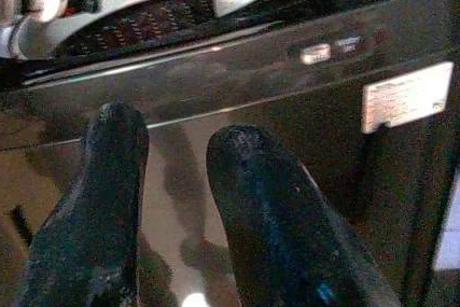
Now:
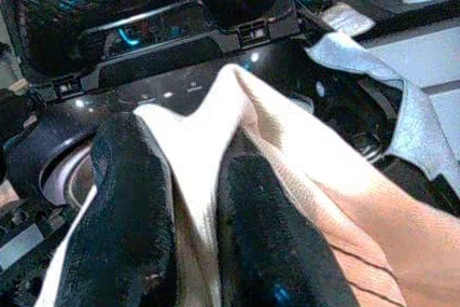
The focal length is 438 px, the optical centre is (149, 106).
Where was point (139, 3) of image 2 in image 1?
out of view
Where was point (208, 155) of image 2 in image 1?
moved
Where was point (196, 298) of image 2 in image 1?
moved
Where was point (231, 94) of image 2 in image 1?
moved
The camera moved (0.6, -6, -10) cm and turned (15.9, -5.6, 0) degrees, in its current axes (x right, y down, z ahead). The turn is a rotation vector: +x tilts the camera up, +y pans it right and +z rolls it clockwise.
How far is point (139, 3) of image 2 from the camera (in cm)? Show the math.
Match in image 1: out of view, so can't triangulate
Depth ≈ 72.5 cm
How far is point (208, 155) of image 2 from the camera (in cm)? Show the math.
Match in image 1: it moved, so can't triangulate
Depth ≈ 7.7 cm
